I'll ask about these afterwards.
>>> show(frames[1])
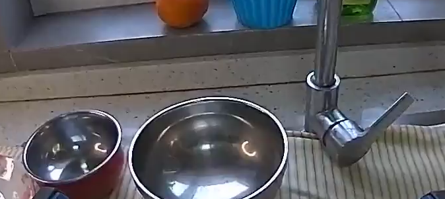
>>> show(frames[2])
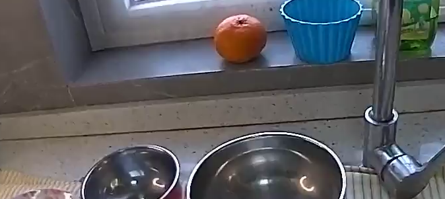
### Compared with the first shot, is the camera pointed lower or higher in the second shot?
higher

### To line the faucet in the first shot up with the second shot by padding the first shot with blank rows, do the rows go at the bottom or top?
top

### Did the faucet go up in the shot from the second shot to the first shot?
yes

